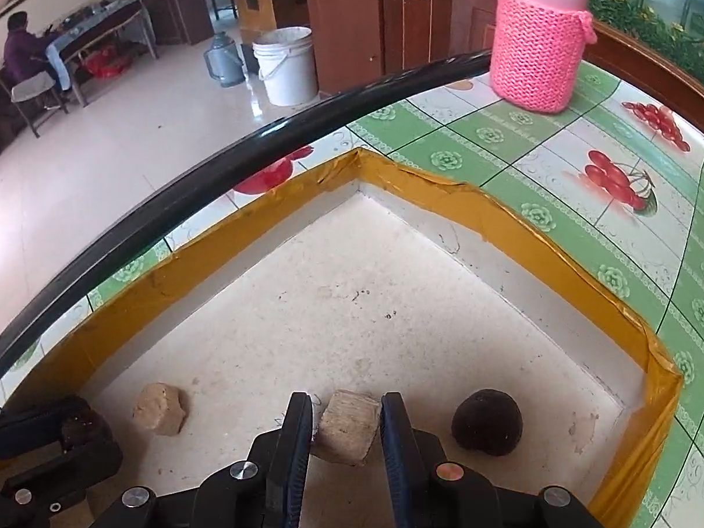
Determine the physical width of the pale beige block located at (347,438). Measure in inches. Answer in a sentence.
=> The span of the pale beige block located at (347,438) from edge to edge is 0.8 inches.
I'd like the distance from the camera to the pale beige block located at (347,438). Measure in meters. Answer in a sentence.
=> The camera is separated from the pale beige block located at (347,438) by 0.111 meters.
